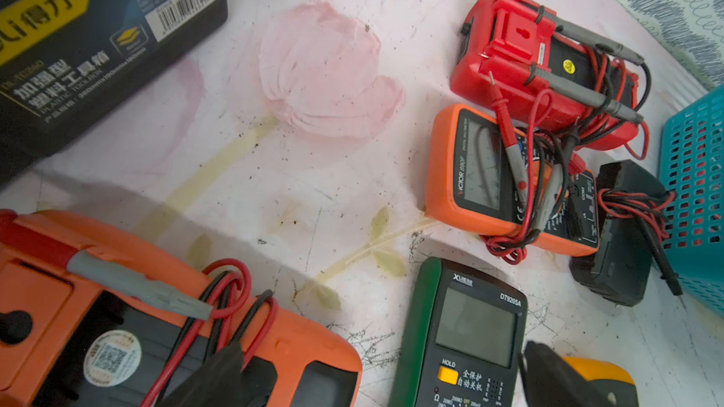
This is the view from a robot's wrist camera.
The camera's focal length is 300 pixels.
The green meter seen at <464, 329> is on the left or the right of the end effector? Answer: right
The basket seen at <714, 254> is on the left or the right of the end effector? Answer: right
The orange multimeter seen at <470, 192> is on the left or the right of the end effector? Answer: right
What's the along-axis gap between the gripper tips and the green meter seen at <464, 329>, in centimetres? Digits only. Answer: 7.9
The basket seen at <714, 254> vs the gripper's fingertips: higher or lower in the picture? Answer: higher
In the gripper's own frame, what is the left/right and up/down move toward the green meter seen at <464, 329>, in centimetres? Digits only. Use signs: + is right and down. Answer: 5.5, 8.0
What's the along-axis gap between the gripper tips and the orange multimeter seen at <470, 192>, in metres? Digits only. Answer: 0.117
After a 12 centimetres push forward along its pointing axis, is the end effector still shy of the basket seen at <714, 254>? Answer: yes
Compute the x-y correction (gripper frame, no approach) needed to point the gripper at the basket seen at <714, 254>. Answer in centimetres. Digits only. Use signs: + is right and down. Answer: 30.0, 7.9
